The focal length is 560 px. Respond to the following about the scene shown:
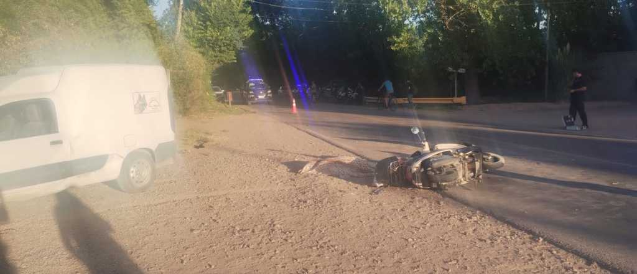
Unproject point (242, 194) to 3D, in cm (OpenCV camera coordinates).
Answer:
(-119, 90, 874)

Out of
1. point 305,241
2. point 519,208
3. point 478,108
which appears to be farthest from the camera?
point 478,108

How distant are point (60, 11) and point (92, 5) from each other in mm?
2390

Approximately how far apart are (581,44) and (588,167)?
71.9ft

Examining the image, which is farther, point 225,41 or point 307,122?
point 225,41

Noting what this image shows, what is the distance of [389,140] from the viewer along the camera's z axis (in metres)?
14.9

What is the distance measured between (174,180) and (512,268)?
6606mm

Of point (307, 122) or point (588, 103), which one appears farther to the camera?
point (588, 103)

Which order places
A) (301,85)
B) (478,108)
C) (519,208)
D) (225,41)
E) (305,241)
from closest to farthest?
1. (305,241)
2. (519,208)
3. (478,108)
4. (225,41)
5. (301,85)

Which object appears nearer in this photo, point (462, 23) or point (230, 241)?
point (230, 241)

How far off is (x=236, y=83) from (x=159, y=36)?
32.4 meters

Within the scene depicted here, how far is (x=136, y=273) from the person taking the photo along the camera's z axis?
5469mm

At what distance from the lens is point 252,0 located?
42812 millimetres

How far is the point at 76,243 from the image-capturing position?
647 centimetres

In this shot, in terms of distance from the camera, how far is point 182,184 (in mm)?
9703

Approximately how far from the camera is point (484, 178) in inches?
370

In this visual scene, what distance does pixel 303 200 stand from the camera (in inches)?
323

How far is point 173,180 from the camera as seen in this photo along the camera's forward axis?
1011cm

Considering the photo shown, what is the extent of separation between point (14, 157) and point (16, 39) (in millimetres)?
3787

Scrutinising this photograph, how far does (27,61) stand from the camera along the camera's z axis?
1055 cm

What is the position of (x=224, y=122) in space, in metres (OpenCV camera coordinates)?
(-3.68, -0.55, 22.06)

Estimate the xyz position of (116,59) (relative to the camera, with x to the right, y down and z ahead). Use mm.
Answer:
(-5724, -2196, 15930)

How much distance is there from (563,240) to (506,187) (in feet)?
8.75
